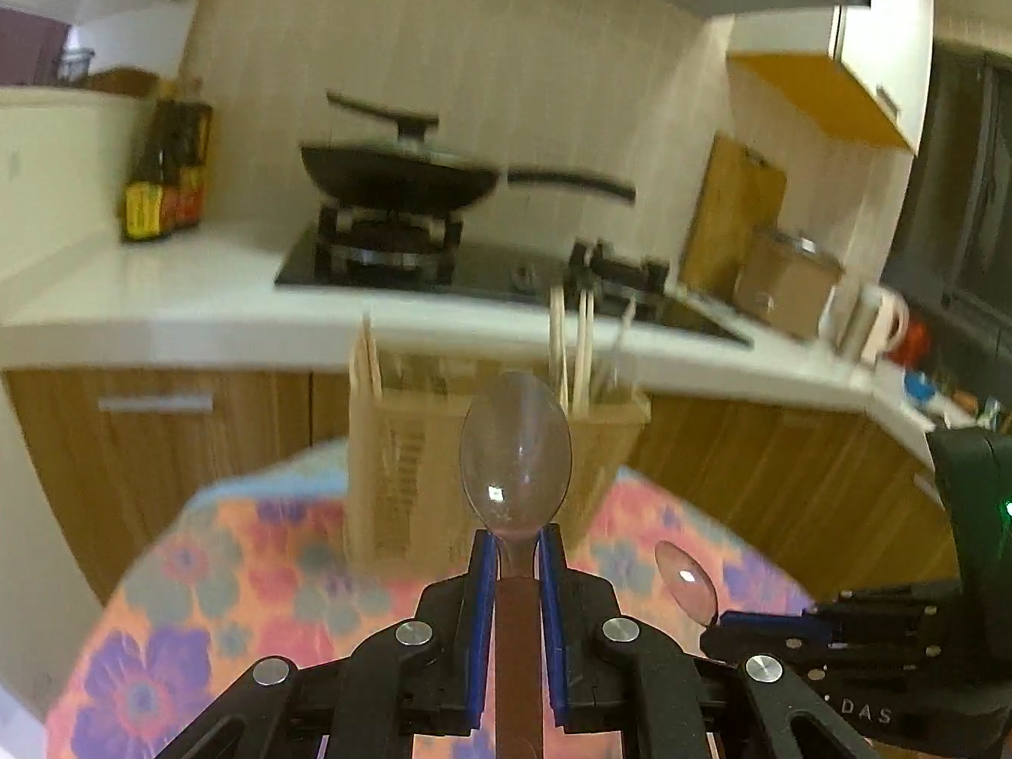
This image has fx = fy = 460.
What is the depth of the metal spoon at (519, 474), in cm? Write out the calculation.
Physical size ≈ 3.2 cm
Opposite edges: (461, 474), (569, 474)
Size in the image = 569 - 461 = 108 px
Depth = focal length · physical size / size in the image = 460 · 3.2 / 108 = 13.6 cm
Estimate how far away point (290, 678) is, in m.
0.064
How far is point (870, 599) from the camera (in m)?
0.166
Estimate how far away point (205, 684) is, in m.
0.192
